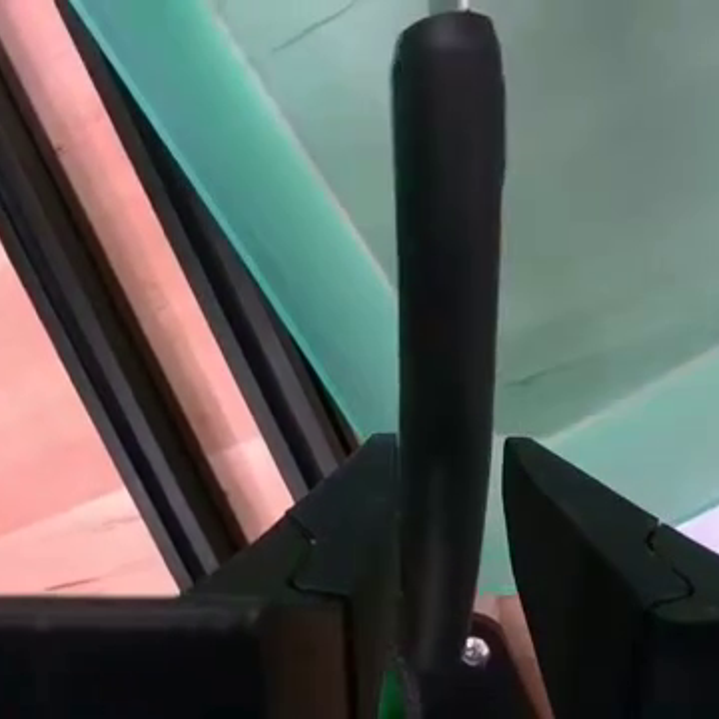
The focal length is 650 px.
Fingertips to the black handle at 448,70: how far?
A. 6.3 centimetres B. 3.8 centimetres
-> A
